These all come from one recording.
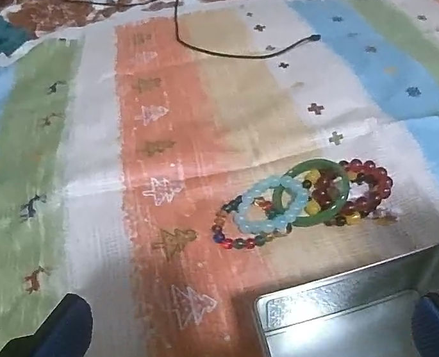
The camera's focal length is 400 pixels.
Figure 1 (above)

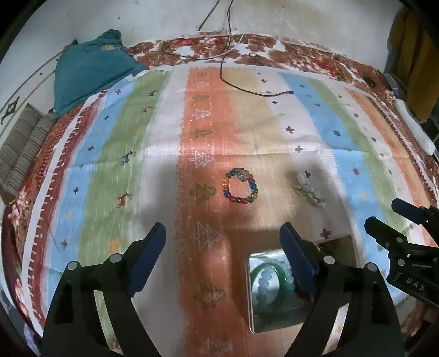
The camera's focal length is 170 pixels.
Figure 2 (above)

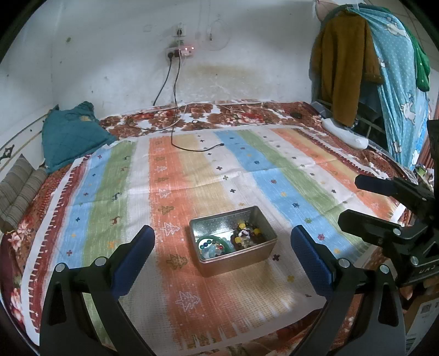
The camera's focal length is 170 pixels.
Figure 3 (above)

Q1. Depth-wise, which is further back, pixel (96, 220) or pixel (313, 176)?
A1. pixel (313, 176)

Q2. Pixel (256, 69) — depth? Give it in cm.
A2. 101.9 cm

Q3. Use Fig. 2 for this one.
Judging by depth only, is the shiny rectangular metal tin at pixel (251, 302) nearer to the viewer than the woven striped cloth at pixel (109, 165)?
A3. yep

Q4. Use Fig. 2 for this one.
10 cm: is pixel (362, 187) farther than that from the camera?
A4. yep

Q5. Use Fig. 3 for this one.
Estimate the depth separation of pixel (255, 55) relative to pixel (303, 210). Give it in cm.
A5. 53.6 cm

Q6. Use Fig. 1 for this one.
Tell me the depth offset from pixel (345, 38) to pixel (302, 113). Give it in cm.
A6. -12.4 cm

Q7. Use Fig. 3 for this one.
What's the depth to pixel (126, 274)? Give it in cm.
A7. 6.6 cm

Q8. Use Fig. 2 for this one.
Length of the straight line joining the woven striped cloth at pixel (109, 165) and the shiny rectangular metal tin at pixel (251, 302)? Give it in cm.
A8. 32.4 cm

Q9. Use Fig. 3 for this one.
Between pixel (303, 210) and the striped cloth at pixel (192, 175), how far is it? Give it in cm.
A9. 34.6 cm

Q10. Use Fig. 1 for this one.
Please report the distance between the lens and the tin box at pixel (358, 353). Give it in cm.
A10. 25.5 cm

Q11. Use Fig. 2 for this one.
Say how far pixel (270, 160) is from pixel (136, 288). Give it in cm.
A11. 28.2 cm

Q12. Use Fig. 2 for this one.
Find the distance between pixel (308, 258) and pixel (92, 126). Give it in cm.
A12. 51.9 cm

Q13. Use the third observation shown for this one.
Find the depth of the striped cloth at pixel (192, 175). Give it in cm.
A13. 52.2 cm

